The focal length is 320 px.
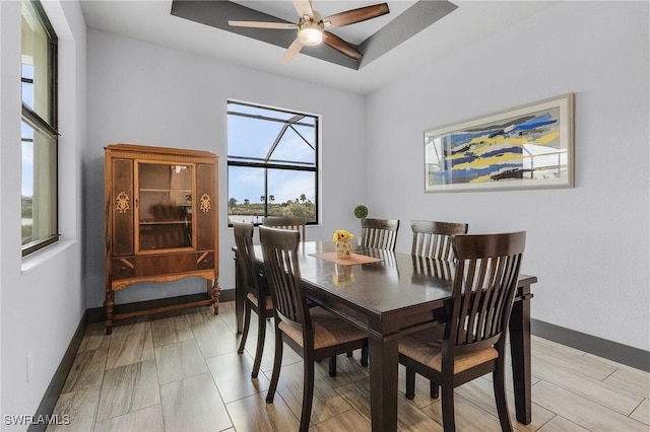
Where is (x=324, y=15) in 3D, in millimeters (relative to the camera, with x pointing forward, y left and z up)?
(3271, 5, 2075)

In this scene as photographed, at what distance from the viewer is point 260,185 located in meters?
4.17

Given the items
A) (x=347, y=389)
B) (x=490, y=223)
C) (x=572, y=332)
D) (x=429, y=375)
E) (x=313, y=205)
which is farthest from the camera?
(x=313, y=205)

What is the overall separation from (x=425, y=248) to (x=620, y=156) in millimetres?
1549

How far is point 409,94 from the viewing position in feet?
13.4

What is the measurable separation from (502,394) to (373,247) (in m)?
1.51

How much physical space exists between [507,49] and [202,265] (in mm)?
3648

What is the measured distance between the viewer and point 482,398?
189cm

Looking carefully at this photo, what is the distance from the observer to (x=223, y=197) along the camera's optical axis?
377 cm

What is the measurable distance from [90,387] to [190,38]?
3.13 m

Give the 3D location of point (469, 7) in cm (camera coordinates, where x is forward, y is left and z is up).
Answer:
(271, -124, 179)

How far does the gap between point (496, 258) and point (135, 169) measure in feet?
9.78

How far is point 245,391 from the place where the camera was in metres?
1.93

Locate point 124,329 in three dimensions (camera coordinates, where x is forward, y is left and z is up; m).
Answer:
(2.91, 1.85, -1.04)

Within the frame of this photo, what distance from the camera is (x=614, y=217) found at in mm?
2354

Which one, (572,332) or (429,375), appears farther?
(572,332)

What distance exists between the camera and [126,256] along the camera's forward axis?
2.88 meters

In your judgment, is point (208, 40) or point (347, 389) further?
point (208, 40)

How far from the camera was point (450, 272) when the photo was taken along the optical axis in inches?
71.7

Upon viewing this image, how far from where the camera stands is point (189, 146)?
3533 mm

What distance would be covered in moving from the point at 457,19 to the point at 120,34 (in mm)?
3267

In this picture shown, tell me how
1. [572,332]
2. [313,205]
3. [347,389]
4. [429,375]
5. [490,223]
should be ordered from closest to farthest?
[429,375] → [347,389] → [572,332] → [490,223] → [313,205]

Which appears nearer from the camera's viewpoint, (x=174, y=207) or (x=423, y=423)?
(x=423, y=423)
